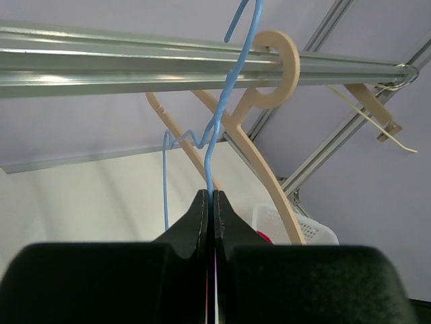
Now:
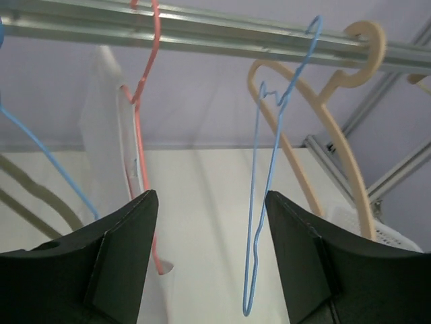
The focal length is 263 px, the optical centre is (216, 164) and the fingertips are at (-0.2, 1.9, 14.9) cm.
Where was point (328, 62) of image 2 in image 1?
[241, 84]
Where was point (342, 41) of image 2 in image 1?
[253, 58]
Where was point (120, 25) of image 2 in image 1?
out of view
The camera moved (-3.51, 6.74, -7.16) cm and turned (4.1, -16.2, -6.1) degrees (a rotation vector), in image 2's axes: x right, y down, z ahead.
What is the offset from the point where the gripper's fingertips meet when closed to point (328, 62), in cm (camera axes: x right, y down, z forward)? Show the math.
Same point in image 1: (241, 84)
Lens distortion: small
With the camera's turn undone = (241, 84) rotated by (-4.1, 16.2, 6.1) degrees = (327, 106)
Shift in y = 106 - 62 = 44 px
Pixels from centre = 106 - 164 = -58 px
Depth = (focal length * move down - pixels from centre * move ahead) / shift = (263 * 6.74 - (-58) * (-7.16)) / 44 = (1772.62 - 415.28) / 44 = 1357.34 / 44 = 30.8 cm
Right of the camera ≈ 13.3 cm
Down from the camera ≈ -12.1 cm
Offset = (right, down, depth) - fingertips = (13.3, -12.1, 30.8) - (-0.2, 1.9, 14.9) = (13.5, -14.0, 15.9) cm
Between the fingers? no
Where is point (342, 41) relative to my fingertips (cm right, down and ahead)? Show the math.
Same point in image 1: (253, 58)
Lens distortion: small
With the camera's turn undone = (253, 58) rotated by (-4.1, 16.2, 6.1) degrees = (343, 80)
Shift in y = 80 - 41 = 39 px
Pixels from centre = 80 - 164 = -84 px
Depth = (focal length * move down - pixels from centre * move ahead) / shift = (263 * 6.74 - (-84) * (-7.16)) / 39 = (1772.62 - 601.44) / 39 = 1171.18 / 39 = 30.0 cm
Right of the camera ≈ 14.5 cm
Down from the camera ≈ -14.2 cm
Offset = (right, down, depth) - fingertips = (14.5, -14.2, 30.0) - (-0.2, 1.9, 14.9) = (14.7, -16.1, 15.1) cm
Between the fingers? no
